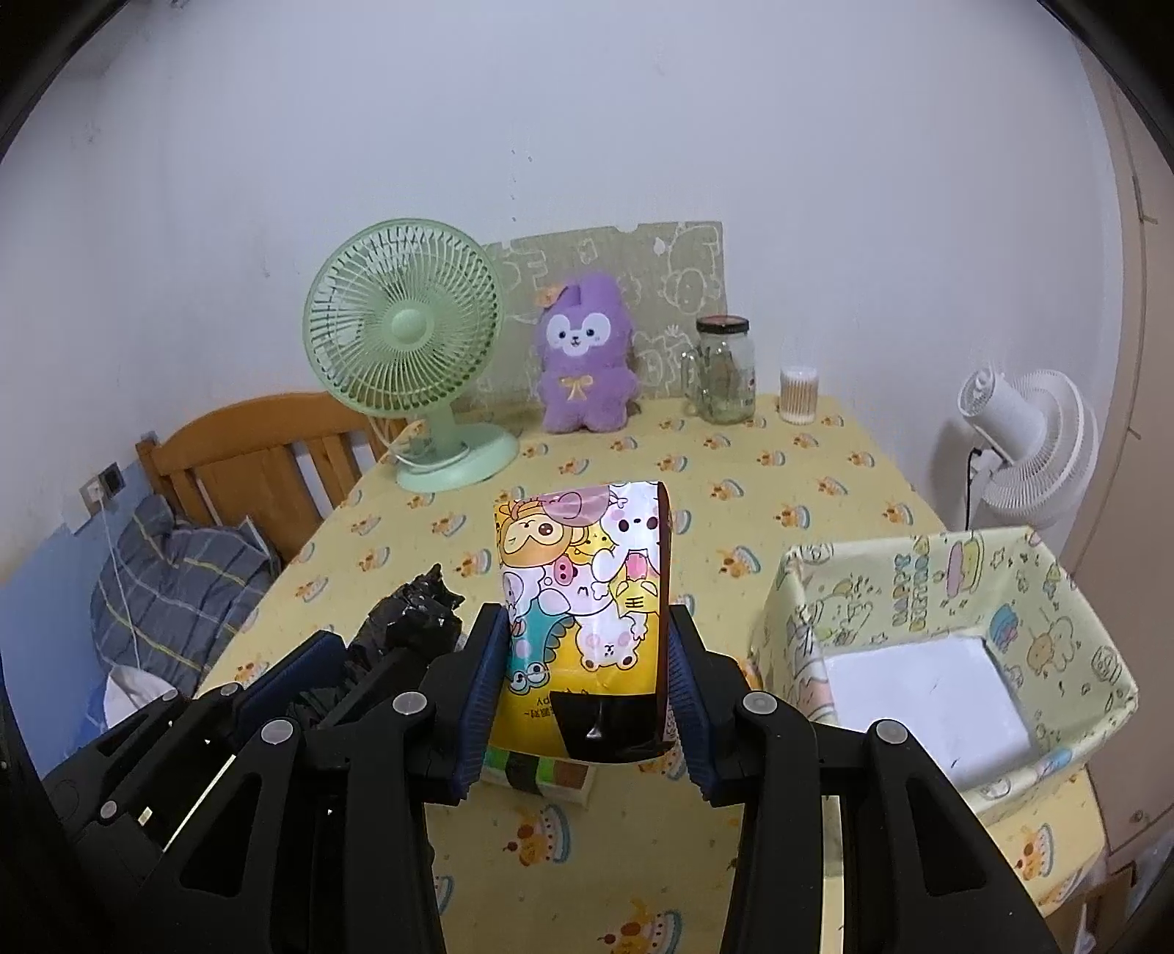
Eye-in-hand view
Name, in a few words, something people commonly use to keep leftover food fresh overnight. A sealed container in the fridge
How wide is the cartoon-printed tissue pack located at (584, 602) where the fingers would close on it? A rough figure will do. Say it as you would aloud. four centimetres
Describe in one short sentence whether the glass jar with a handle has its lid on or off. The glass jar has its lid on.
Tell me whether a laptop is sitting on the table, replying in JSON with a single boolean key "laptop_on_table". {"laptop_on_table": false}
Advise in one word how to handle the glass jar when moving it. Carefully
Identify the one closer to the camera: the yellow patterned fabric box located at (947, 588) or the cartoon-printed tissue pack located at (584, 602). the cartoon-printed tissue pack
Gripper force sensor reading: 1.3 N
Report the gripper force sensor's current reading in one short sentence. The gripper force sensor reads 1.3 N.
